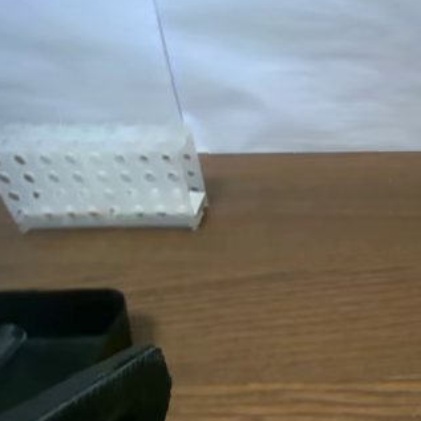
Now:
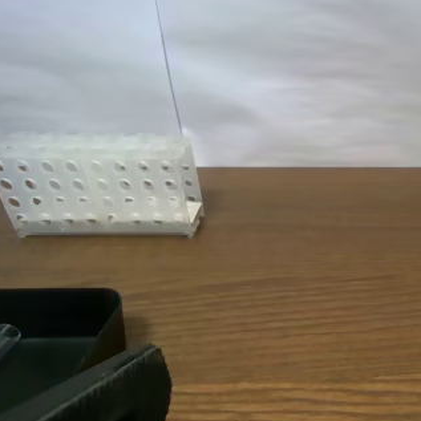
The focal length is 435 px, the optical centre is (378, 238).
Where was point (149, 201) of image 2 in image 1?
[151, 193]
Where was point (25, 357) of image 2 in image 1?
[32, 359]
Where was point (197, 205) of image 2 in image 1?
[200, 195]
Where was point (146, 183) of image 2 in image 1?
[148, 175]
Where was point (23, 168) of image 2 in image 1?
[20, 161]
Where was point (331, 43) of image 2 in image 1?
[335, 23]
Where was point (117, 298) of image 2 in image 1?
[121, 297]
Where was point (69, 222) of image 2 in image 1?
[71, 215]
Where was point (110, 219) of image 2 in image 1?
[113, 212]
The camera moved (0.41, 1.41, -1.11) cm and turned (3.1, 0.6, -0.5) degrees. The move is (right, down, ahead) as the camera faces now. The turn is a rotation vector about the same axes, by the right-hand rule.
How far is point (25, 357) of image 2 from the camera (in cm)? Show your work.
In image 1: (32, 359)
Lens distortion: too large to triangulate
Depth ≈ 30.9 cm
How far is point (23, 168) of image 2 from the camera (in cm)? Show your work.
In image 1: (20, 161)
Lens distortion: too large to triangulate
Depth ≈ 41.1 cm
